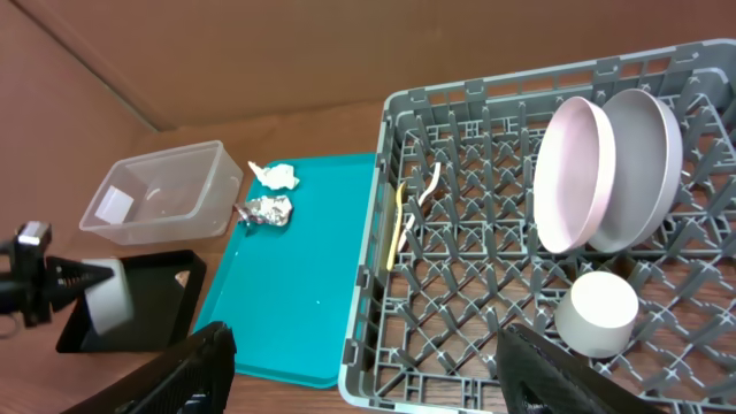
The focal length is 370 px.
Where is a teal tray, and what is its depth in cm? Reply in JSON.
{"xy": [280, 297], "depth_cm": 62.5}
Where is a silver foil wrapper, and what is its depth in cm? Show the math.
Pixel: (267, 211)
Endpoints: (237, 211), (291, 211)
Size in the image = 291 - 237 = 54 px
Real size ≈ 10.1 cm
Distance from the camera = focal length × real size / size in the image = 370 × 10.1 / 54 = 69.2 cm
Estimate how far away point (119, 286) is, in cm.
57.3
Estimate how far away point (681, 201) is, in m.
0.482
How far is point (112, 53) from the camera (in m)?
0.879
